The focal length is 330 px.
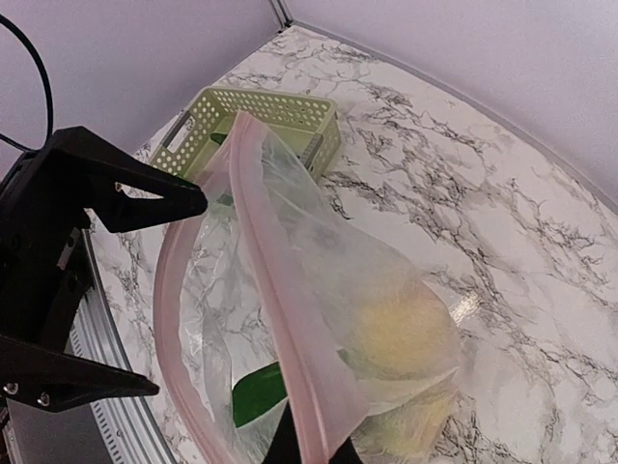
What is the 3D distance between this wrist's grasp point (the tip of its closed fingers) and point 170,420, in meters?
0.441

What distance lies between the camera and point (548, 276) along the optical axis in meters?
0.332

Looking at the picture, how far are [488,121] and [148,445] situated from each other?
73.3 cm

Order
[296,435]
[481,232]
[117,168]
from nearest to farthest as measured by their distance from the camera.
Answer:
[296,435] < [117,168] < [481,232]

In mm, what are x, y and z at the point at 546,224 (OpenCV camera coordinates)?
(323, -6, 357)

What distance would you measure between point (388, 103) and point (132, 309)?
566 mm

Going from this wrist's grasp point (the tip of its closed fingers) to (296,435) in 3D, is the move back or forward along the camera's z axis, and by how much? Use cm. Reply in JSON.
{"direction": "back", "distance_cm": 2.6}

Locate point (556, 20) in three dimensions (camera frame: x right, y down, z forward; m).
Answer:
(0.296, -0.241, 0.253)

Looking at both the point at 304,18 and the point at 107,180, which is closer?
the point at 107,180

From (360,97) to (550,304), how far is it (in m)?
0.447

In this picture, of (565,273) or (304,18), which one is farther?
(304,18)

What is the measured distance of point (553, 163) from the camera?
384 mm

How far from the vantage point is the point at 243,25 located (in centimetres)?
75.6

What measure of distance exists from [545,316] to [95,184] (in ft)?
1.477

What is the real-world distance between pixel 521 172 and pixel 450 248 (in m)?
0.163

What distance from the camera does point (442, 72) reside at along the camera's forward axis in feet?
1.650

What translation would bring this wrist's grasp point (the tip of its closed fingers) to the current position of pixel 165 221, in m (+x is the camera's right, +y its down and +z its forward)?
(-0.071, -0.055, 0.068)

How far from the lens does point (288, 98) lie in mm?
496

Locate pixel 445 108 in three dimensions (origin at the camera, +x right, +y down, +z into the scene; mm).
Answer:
(235, -195, 483)

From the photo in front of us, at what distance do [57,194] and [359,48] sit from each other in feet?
2.133

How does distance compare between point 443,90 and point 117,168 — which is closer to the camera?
point 117,168

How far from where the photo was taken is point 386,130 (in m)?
0.503

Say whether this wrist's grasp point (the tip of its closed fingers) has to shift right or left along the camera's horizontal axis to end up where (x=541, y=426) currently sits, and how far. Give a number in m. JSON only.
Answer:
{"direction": "right", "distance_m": 0.273}

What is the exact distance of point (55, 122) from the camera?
23.85 inches

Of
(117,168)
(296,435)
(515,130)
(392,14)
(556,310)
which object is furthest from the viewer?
(392,14)

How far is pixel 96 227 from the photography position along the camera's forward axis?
2.161 ft

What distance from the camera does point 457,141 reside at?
45.3cm
